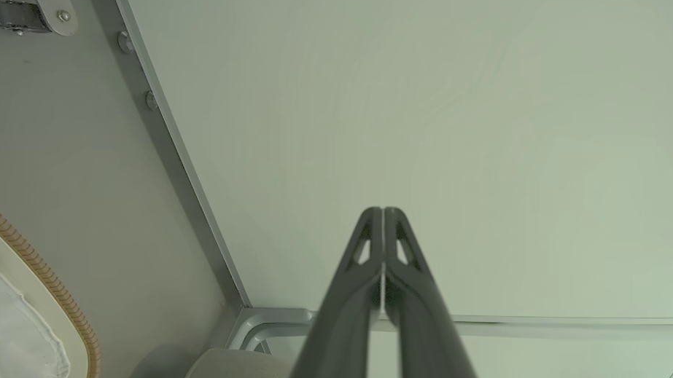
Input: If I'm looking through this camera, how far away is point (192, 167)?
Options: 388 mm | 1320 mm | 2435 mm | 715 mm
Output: 715 mm
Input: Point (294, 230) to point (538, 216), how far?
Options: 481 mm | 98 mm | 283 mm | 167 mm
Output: 481 mm
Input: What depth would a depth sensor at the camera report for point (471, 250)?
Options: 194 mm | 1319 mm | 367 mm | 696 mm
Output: 696 mm
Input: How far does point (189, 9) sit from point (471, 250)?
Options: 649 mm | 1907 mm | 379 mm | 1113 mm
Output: 649 mm
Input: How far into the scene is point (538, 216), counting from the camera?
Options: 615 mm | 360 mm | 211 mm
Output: 615 mm
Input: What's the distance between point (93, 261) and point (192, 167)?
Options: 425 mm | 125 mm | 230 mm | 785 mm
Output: 230 mm
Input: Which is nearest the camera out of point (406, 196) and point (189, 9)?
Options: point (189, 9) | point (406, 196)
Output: point (189, 9)
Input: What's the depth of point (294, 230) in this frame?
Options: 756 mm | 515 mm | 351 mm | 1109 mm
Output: 756 mm
